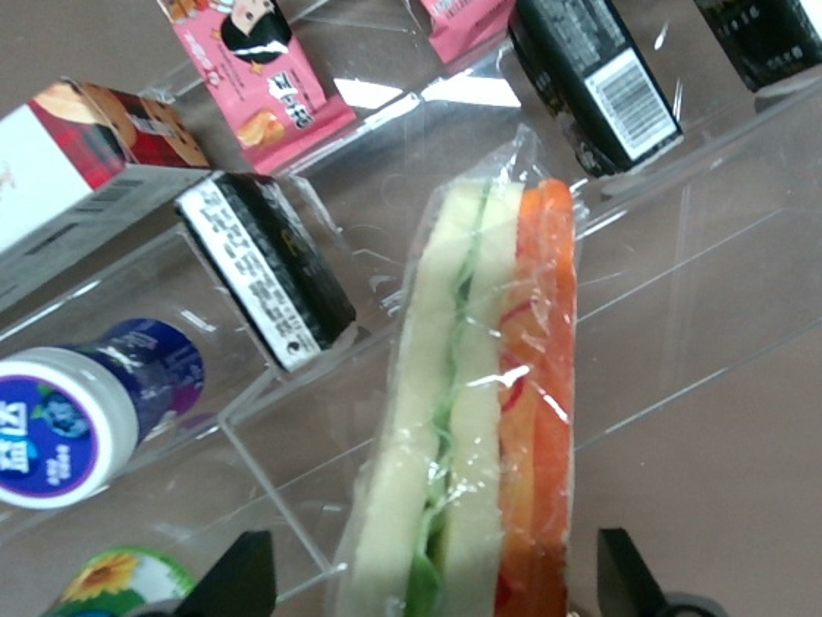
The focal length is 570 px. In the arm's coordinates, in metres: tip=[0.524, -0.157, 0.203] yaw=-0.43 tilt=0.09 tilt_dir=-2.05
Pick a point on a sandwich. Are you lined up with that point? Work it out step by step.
Sandwich: at (470, 475)
Going straight down, the gripper lands at: (440, 536)
Gap right in the image ≈ 0.009 m
Gap up in the image ≈ 0.024 m
Image right, in the arm's axes = (cos(yaw), sin(yaw)) = (cos(-0.43), sin(-0.43)) = (0.909, -0.417)
Image up, in the arm's axes = (-sin(yaw), cos(yaw)) = (0.417, 0.909)
Move = gap right × image right + gap up × image up = 0.009 × (0.909, -0.417) + 0.024 × (0.417, 0.909) = (0.018, 0.018) m
Goal = tip + move = (0.524, -0.157) + (0.018, 0.018) = (0.542, -0.139) m
Distance to move = √(0.018² + 0.018²) = 0.025 m
Lined up (within 0.02 m)? 0.025 ≥ 0.02, so no
